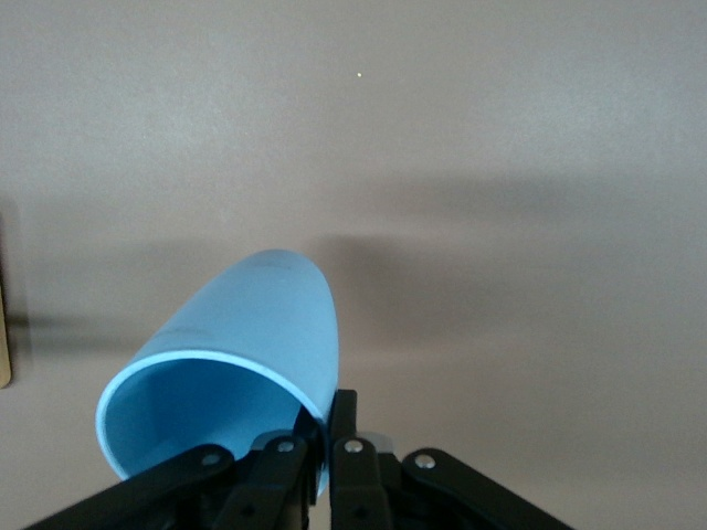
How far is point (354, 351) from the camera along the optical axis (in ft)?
1.21

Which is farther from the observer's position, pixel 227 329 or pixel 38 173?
pixel 38 173

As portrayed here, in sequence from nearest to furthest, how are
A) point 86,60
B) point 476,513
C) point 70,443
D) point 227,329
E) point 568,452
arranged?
point 476,513
point 227,329
point 86,60
point 70,443
point 568,452

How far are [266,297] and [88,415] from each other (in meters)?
0.32

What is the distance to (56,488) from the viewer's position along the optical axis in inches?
15.31

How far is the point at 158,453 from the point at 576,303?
0.34 meters

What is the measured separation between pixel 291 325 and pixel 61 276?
28.9cm

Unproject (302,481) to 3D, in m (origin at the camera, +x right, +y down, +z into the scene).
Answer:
(-0.015, 0.056, 0.113)

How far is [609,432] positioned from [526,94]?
1.043ft

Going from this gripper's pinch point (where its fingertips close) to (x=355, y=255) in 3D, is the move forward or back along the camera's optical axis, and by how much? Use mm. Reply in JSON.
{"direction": "forward", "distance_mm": 184}

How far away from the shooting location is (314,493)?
13.1 centimetres

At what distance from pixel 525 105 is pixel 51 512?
1.792 feet

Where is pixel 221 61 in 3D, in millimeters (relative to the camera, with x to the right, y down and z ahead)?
(-98, -151, 307)

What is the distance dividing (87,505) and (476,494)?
0.283 feet

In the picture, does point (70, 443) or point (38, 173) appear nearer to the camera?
point (38, 173)

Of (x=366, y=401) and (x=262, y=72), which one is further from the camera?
(x=366, y=401)

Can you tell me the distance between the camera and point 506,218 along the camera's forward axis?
1.135 feet

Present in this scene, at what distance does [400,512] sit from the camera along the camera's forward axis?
0.359ft

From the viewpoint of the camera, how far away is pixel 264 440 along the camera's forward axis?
128 millimetres

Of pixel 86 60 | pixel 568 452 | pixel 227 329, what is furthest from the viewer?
pixel 568 452

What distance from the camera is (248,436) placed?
18.2cm

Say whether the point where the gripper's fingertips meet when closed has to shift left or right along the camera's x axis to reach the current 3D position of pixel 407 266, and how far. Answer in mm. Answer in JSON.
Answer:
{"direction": "right", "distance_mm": 51}

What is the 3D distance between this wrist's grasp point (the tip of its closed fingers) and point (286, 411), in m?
0.03

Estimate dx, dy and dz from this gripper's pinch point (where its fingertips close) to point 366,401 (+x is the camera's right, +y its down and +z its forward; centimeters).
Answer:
(1.9, 5.5, 21.7)

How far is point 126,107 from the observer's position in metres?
0.31

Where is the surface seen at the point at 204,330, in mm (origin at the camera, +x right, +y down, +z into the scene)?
(-46, 19, 130)

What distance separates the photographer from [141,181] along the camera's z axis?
0.33 m
